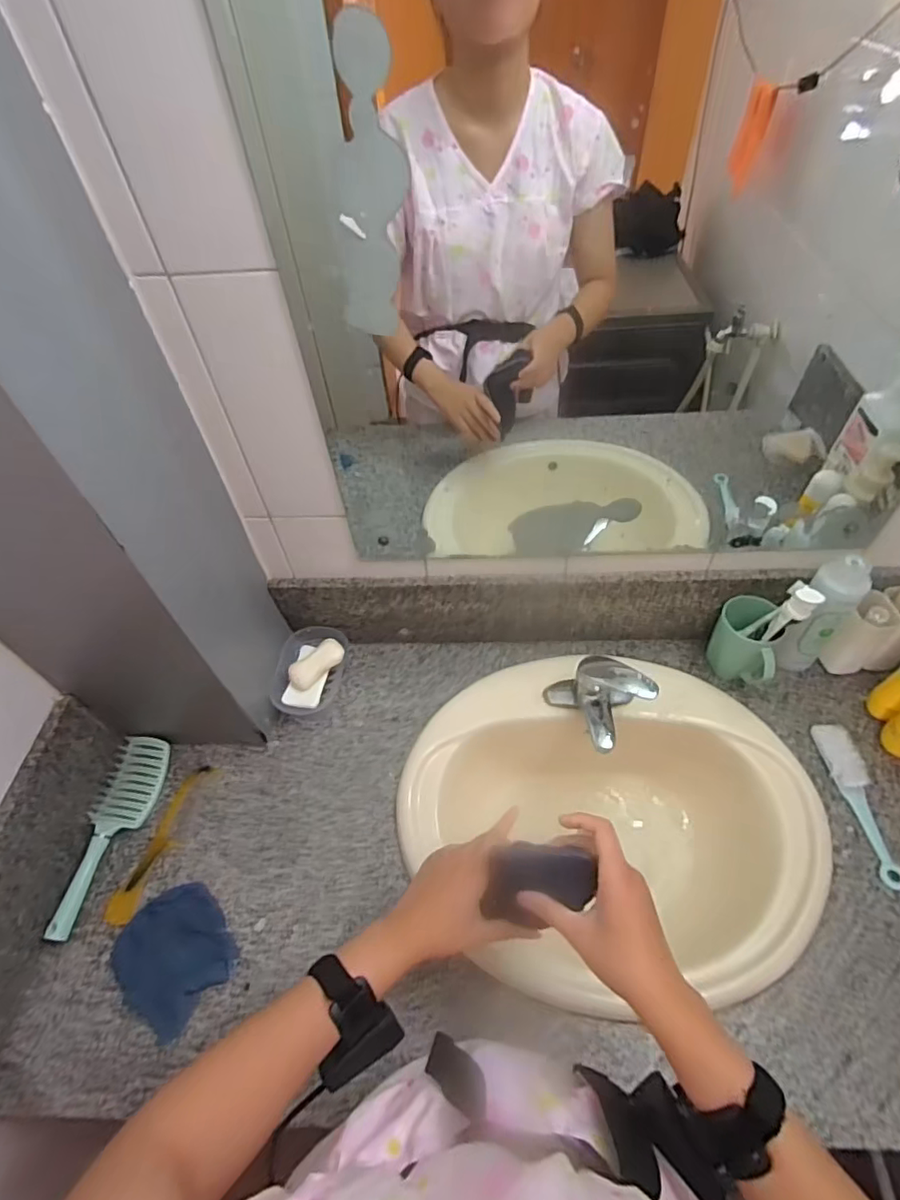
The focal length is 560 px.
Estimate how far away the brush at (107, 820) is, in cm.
74.2
